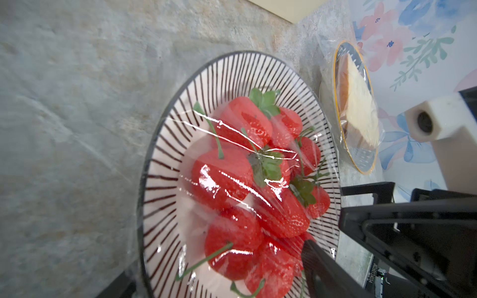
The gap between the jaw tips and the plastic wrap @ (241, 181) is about 0.035 m.
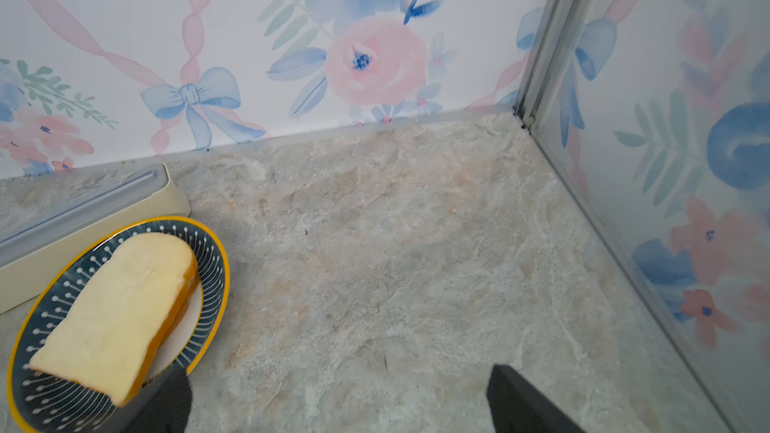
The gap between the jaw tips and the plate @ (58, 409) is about 0.324 m.
